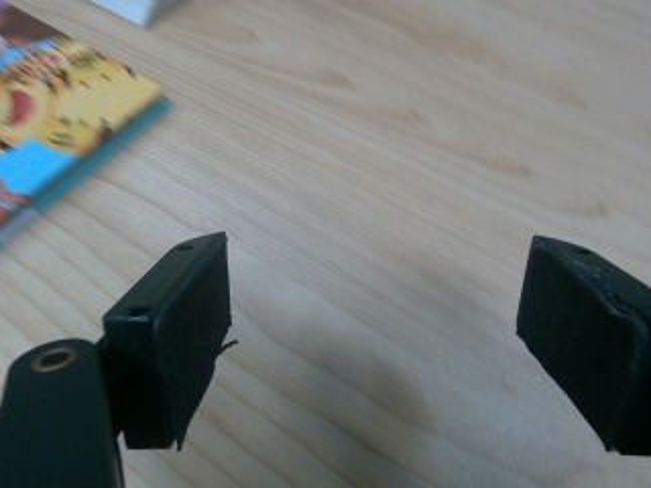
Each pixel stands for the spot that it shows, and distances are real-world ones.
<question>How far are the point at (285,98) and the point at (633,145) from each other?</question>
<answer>6.1 inches</answer>
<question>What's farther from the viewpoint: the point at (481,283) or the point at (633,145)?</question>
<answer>the point at (633,145)</answer>
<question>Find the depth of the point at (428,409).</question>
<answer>5.0 inches</answer>
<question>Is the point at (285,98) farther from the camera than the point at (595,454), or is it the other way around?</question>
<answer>the point at (285,98)</answer>
